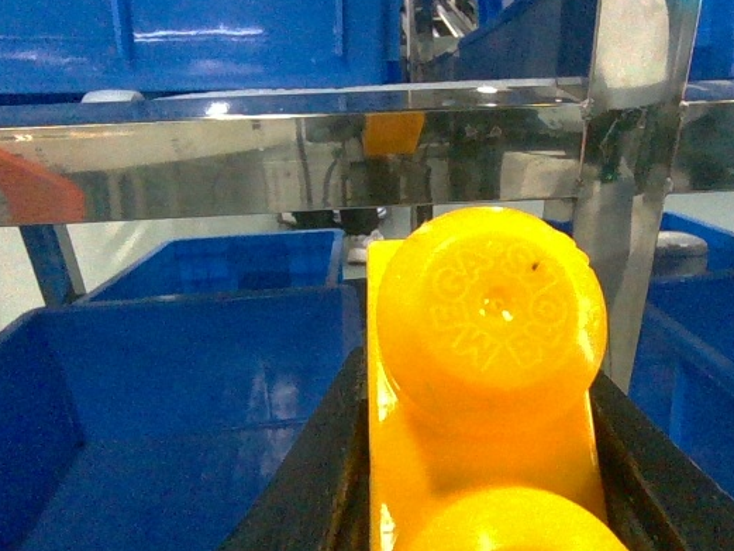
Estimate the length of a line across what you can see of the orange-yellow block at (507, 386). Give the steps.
Actual span ≈ 2.8 cm
Edges: (368, 388), (589, 386)
Span in pixels = sqrt((589 - 368)^2 + (388 - 386)^2) = 221 px
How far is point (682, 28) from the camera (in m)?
0.21
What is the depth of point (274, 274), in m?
1.10
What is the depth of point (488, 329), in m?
0.07
